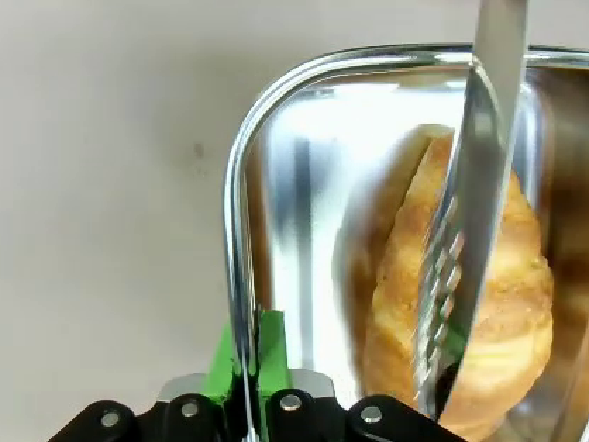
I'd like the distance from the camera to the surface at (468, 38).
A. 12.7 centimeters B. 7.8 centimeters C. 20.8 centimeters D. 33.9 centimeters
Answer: D. 33.9 centimeters
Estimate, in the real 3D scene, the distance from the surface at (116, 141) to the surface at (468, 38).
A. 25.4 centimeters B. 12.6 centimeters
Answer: A. 25.4 centimeters
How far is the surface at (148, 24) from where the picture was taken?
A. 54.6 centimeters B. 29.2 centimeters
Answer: B. 29.2 centimeters
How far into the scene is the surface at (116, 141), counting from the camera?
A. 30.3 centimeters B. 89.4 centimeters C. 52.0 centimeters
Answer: A. 30.3 centimeters
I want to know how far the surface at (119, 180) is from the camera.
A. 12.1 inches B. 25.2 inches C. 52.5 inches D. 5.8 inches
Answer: A. 12.1 inches
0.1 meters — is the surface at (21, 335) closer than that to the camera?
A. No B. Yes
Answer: A. No
